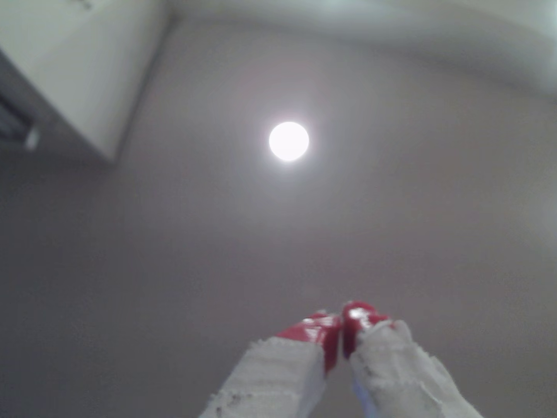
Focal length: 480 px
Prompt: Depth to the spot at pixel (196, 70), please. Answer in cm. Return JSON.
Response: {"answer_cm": 83.5}

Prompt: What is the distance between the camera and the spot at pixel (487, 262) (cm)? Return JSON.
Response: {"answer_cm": 76.4}

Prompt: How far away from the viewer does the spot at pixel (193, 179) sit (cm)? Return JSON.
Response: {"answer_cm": 79.5}

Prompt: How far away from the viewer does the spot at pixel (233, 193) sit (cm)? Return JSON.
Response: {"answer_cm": 78.9}

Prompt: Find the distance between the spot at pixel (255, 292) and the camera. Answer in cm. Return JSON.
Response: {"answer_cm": 75.5}

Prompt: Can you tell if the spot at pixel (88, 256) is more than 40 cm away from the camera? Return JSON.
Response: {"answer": true}

